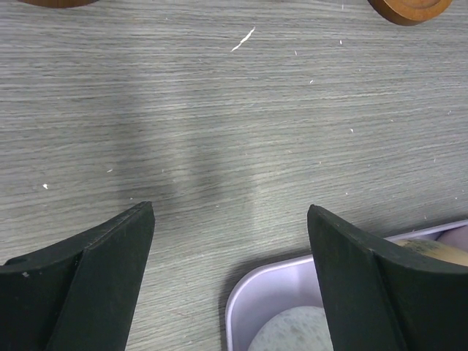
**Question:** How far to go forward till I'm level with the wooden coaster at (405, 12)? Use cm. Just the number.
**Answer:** 16.9

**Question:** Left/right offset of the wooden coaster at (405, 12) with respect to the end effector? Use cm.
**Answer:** right: 14.1

